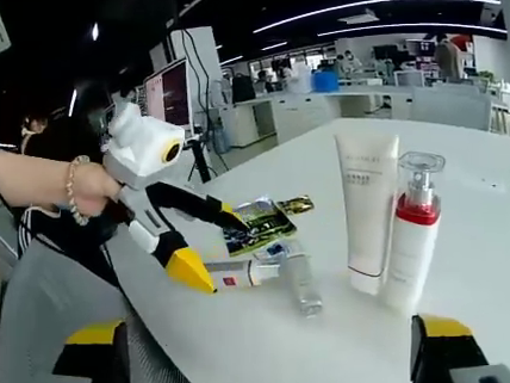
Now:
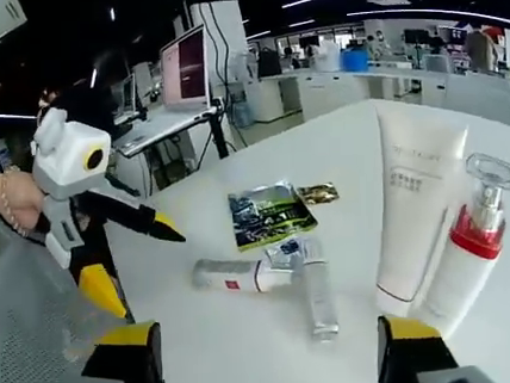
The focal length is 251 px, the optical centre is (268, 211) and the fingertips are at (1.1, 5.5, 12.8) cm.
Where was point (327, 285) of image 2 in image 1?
[309, 272]
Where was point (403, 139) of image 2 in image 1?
[352, 148]
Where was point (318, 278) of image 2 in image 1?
[301, 267]
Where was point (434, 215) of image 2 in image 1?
[382, 201]
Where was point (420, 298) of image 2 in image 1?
[386, 272]
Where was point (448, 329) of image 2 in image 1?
[413, 293]
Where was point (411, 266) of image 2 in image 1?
[373, 245]
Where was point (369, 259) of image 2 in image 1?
[341, 248]
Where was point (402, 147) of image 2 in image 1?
[352, 154]
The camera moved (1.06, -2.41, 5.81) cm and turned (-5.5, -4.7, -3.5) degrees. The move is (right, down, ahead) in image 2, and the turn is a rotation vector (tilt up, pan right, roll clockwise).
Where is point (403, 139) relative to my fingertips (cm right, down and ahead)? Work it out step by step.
Same point in image 1: (352, 148)
Lens distortion: too large to triangulate
Depth: about 13.4 cm
Right of the camera: about 8.3 cm
Down from the camera: about -4.4 cm
Offset = (right, down, depth) - fingertips = (8.3, -4.4, 13.4) - (1.1, 5.5, 12.8) = (7.2, -9.9, 0.6) cm
Is that point where the fingertips would close? no
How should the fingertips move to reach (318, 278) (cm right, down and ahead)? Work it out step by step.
Same point in image 1: (301, 267)
Lens distortion: small
Corrected for the turn = (301, 267) rotated by (5.5, 4.7, 3.5) degrees = (319, 245)
Disparity in y = 245 - 278 = -33 px
Pixels from centre = 245 - 211 = 34 px
Depth = (focal length * move down - pixels from centre * move ahead) / disparity = (251 * (-2.41) - 34 * 5.81) / (-33) = (-604.91 - 197.54) / (-33) = -802.45 / (-33) = 24.3 cm
Right of the camera: about 5.0 cm
Down from the camera: about 6.8 cm
Offset = (right, down, depth) - fingertips = (5.0, 6.8, 24.3) - (1.1, 5.5, 12.8) = (3.9, 1.3, 11.5) cm
Is that point where the fingertips would close? no
